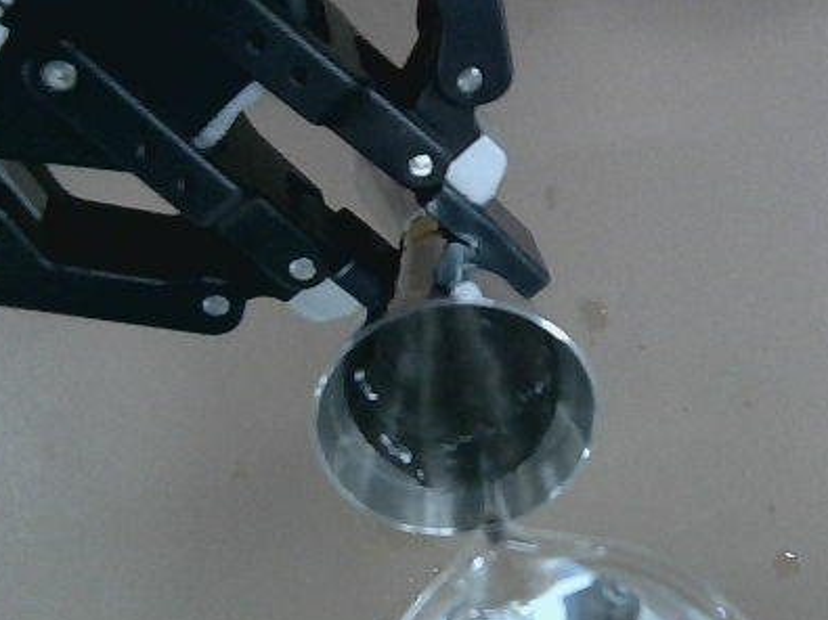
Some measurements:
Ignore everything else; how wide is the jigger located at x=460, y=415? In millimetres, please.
The real-world width of the jigger located at x=460, y=415 is close to 47 millimetres.

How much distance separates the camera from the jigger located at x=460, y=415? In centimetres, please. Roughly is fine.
Measured from the camera, the jigger located at x=460, y=415 is 17 centimetres away.

